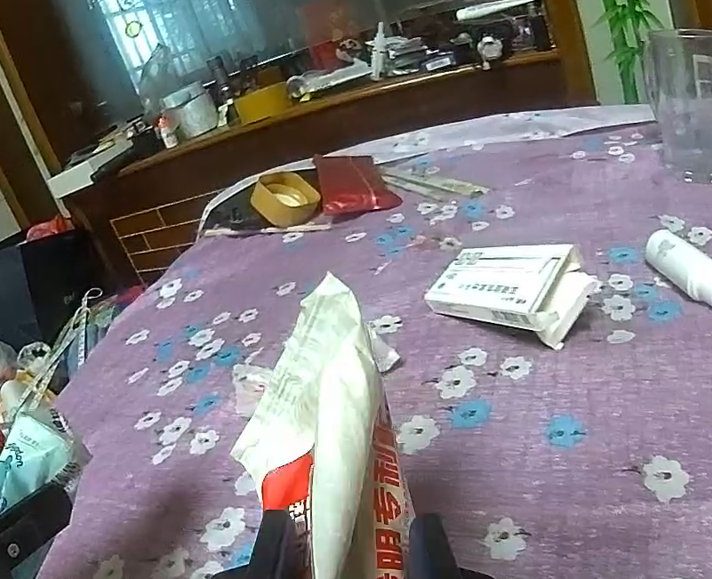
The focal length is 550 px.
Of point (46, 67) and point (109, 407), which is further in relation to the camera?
point (46, 67)

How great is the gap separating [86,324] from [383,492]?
1.246 meters

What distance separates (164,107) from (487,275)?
0.989 m

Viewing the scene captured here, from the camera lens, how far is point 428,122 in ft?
3.027

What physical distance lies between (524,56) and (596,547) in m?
0.842

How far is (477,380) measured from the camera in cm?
30.6

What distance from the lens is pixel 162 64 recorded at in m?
1.209

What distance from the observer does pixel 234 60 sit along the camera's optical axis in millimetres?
1133

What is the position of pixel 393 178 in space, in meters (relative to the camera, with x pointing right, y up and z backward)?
(0.046, 0.139, -0.669)

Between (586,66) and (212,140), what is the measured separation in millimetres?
710

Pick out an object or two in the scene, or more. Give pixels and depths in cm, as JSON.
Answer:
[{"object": "white-and-red crumpled paper pouch", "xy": [346, 445], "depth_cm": 11.6}]

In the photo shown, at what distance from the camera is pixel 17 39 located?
1137 mm

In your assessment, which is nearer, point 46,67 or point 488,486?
point 488,486

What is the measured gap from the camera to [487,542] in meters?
0.209

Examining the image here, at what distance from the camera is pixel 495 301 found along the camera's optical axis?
0.318 m

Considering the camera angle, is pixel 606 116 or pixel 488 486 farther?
pixel 606 116

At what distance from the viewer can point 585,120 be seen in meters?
0.674

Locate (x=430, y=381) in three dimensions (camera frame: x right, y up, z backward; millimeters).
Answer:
(44, -54, -318)
